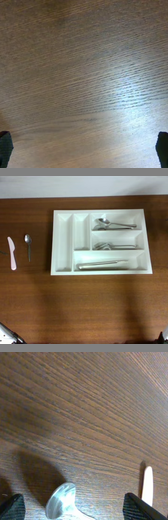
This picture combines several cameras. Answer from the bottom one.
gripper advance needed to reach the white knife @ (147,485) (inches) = 2.9
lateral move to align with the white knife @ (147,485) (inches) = right 3.2
